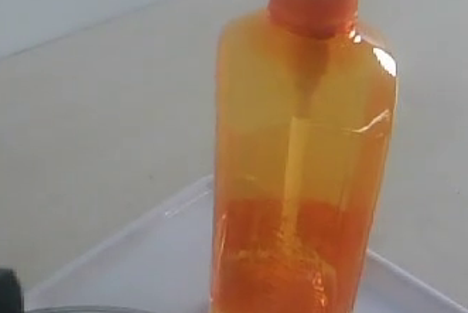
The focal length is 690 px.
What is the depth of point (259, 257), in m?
0.314
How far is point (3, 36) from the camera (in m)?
0.615
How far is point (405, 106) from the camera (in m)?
0.624
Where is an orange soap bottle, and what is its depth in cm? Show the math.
Position in the image: (306, 81)
Endpoints: (217, 123), (390, 128)
Span in the image = √((390 − 217)² + (128 − 123)²) = 173 px
Real span ≈ 7.1 cm
Distance from the camera = focal length × real span ÷ span in the image = 690 × 7.1 ÷ 173 = 28.3 cm
